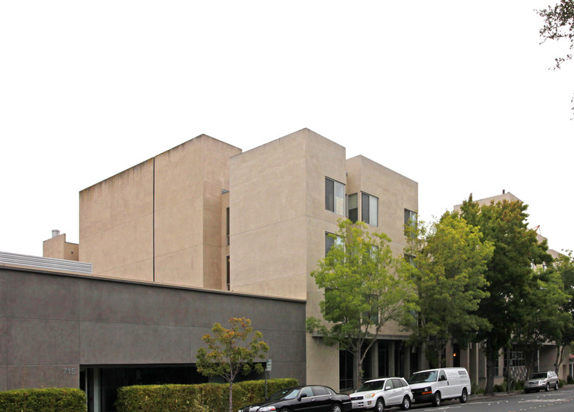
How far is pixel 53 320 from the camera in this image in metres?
22.0

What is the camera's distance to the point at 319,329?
107 ft

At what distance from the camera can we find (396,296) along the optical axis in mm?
31324

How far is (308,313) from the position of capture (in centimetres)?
3339

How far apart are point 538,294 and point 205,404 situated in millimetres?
27105

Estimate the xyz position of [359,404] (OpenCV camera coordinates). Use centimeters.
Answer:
(302, 835, 2757)

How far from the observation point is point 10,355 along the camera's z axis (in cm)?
2056

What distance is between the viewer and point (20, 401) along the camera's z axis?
1932cm

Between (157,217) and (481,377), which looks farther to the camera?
(481,377)

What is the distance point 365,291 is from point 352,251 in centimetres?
227

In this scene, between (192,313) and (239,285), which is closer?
(192,313)

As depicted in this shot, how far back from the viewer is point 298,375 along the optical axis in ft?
106

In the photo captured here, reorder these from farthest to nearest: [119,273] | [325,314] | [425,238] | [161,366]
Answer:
[119,273]
[425,238]
[325,314]
[161,366]

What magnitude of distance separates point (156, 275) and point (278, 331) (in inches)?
555

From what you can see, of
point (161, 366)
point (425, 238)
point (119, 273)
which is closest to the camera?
point (161, 366)

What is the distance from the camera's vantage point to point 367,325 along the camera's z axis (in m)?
32.0

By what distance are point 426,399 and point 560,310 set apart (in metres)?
31.6

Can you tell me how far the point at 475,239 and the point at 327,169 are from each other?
9418 mm

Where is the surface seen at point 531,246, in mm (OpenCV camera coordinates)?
(15550, 2575, 41520)

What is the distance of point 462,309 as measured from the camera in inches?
1429

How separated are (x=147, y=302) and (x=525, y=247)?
25.9 m

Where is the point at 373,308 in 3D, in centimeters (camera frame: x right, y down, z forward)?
(414, 492, 3152)

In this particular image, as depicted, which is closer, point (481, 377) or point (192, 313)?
point (192, 313)
